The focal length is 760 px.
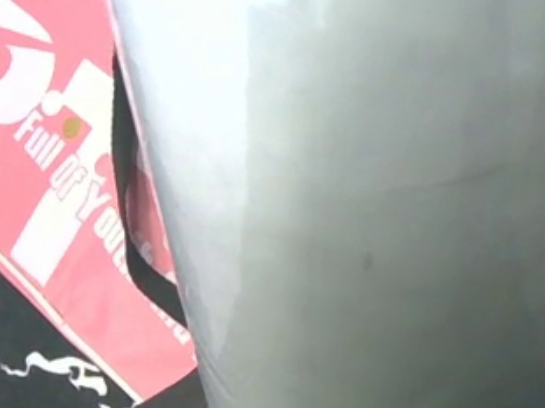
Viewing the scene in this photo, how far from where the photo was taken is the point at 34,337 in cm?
40.1

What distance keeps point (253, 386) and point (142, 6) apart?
3.8 cm

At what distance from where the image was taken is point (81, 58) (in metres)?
0.399

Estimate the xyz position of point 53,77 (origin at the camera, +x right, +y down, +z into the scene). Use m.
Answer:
(-0.106, -0.062, 0.406)

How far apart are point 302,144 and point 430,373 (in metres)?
0.027

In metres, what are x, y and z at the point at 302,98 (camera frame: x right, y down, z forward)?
(0.003, -0.008, 0.062)

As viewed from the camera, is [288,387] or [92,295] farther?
[92,295]

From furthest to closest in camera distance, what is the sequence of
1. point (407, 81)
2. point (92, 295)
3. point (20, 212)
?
point (20, 212)
point (92, 295)
point (407, 81)

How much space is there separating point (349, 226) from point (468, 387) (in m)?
0.023

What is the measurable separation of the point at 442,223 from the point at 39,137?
0.363 metres

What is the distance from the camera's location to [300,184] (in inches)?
2.56

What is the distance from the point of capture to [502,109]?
0.061 metres

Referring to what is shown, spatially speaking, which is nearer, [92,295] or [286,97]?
[286,97]

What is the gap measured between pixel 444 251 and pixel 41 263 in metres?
0.345

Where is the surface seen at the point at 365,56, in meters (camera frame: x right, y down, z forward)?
(0.007, -0.011, 0.059)

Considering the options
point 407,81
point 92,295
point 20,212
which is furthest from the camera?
point 20,212

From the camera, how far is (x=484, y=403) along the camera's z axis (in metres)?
0.076

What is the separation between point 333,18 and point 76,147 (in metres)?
0.346

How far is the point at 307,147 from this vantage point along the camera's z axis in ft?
0.208

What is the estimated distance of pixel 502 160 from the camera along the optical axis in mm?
63

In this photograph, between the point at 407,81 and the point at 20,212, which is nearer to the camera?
the point at 407,81

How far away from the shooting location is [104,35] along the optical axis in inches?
15.57

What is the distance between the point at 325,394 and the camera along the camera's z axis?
0.075 m
